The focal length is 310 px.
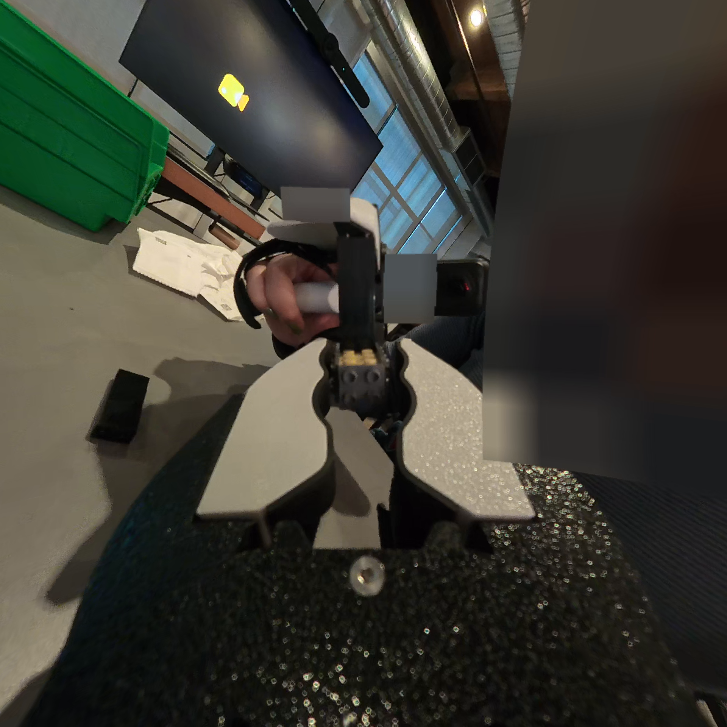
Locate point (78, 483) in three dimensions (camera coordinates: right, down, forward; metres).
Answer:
(-0.115, 0.048, 0.123)

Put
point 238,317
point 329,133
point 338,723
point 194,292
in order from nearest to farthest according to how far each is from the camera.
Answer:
point 338,723 < point 194,292 < point 238,317 < point 329,133

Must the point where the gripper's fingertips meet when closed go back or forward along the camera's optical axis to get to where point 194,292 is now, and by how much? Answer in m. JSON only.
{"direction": "forward", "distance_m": 0.194}

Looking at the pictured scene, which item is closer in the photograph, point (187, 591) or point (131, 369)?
point (187, 591)

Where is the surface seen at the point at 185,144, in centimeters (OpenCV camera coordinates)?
(-174.5, -214.2, 298.8)

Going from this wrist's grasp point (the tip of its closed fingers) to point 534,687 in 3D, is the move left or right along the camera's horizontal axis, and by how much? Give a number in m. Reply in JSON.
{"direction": "right", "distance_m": 0.022}

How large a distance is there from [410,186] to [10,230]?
16.866 ft

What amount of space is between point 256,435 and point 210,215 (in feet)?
2.276

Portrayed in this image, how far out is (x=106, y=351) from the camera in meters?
0.193

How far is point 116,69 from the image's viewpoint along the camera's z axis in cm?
258.1

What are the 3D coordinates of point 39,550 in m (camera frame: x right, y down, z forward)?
(-0.107, 0.062, 0.100)

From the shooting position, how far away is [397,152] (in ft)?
13.849

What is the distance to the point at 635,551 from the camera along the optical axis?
21.9 cm

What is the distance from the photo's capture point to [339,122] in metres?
2.512

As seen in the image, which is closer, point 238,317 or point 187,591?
point 187,591

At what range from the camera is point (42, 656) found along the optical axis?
0.276 ft

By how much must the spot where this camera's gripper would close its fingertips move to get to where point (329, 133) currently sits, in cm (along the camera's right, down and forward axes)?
(-27.7, -189.3, 237.3)

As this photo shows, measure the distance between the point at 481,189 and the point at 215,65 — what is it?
3598mm

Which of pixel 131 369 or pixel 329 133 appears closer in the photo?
pixel 131 369

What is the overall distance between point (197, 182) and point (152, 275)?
1.105ft

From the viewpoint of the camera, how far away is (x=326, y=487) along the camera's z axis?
72mm

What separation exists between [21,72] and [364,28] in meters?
4.294

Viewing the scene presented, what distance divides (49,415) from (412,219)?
17.678 ft

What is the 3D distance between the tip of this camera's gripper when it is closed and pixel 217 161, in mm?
2857

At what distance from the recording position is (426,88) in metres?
3.231

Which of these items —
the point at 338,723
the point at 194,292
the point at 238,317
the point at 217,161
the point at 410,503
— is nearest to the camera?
the point at 338,723

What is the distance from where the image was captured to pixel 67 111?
0.259m
